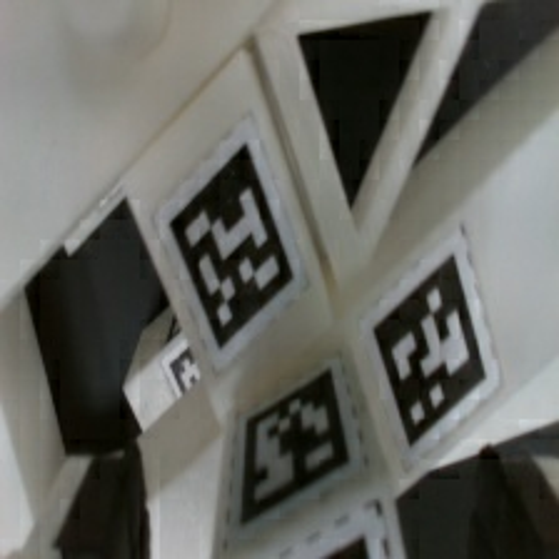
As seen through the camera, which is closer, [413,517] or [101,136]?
[101,136]

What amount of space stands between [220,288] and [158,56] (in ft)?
0.102

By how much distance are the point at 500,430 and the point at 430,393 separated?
104 millimetres

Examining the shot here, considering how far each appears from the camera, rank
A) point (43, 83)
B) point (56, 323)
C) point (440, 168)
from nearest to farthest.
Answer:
point (43, 83)
point (440, 168)
point (56, 323)

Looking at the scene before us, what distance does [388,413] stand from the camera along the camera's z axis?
9.8 centimetres

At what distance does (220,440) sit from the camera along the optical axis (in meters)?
0.099

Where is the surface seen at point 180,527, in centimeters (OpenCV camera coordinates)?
(-2.7, 3.7, 10.3)

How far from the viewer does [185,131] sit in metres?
0.085

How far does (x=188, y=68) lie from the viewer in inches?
3.25

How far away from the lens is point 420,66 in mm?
96

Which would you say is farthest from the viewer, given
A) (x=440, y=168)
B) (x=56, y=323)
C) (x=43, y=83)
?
(x=56, y=323)

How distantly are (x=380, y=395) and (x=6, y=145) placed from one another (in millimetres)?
88

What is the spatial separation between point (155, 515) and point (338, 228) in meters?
0.062

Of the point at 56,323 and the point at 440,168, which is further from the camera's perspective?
the point at 56,323

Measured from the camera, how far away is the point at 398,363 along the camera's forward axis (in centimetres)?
9.5

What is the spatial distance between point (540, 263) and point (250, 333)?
0.222 feet

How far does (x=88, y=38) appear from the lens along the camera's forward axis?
0.078m

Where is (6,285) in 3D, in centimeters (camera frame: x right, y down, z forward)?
(-6.3, 0.1, 9.0)

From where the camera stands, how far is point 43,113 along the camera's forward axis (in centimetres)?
8.1

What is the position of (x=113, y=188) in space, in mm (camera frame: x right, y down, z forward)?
(-37, -11, 87)

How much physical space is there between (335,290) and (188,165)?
0.040 metres

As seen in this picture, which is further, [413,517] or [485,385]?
[413,517]

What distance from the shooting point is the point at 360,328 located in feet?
0.307
